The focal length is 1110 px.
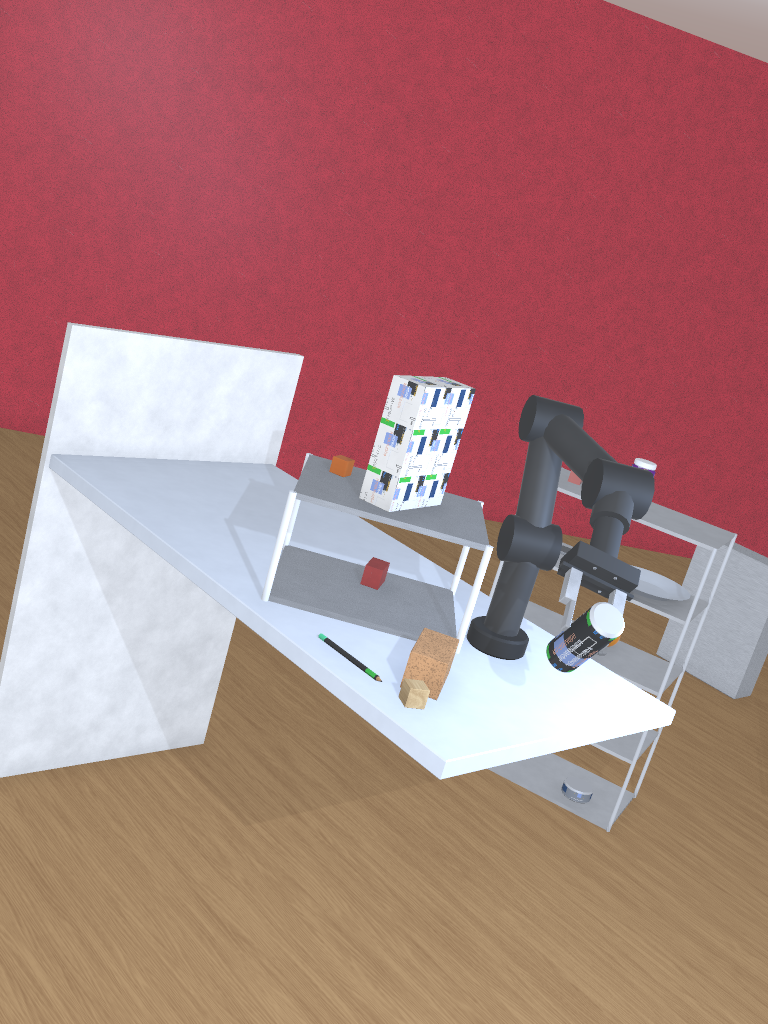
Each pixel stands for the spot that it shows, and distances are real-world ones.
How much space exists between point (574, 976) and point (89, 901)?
102.5 centimetres

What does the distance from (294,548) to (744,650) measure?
2666 millimetres

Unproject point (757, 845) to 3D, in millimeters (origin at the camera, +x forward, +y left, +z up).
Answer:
(3152, -1063, -949)

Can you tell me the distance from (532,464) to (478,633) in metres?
0.296

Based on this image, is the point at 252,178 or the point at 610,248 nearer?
the point at 252,178

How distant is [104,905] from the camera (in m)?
2.161

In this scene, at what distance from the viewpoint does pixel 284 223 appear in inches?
195.49

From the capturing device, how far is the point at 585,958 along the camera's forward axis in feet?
7.961

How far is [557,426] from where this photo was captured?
1814 millimetres

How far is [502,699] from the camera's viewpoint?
1.695 meters

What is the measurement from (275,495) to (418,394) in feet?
2.355

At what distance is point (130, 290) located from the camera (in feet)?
16.031

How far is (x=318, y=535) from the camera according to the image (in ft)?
7.251

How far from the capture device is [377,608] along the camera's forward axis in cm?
188.7

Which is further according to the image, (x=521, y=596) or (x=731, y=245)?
(x=731, y=245)

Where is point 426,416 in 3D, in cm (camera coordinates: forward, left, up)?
(178.0, -6.8, 15.3)

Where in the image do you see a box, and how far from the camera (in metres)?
[416, 442], 1.786 metres

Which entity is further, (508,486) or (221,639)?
(508,486)
